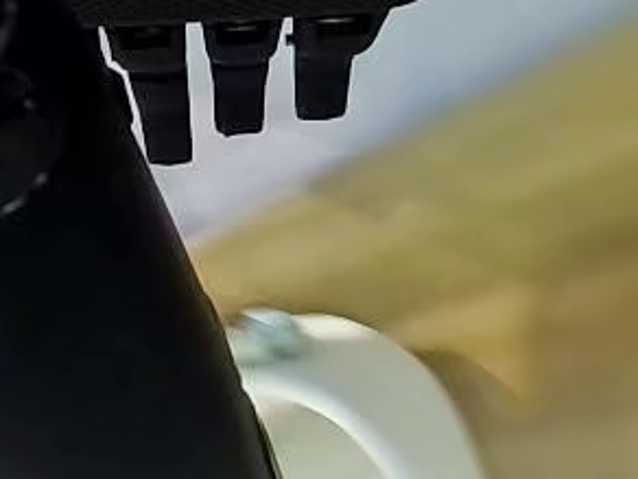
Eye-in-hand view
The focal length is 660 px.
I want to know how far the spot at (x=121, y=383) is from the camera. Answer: About 2.6 in.
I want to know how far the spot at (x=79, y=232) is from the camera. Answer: About 2.2 in.
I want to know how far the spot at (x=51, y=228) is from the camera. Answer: About 2.2 in.
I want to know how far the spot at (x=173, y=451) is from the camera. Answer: About 2.9 in.
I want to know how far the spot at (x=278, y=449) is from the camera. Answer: About 9.3 in.
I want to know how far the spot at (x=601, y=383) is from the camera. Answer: About 9.5 in.
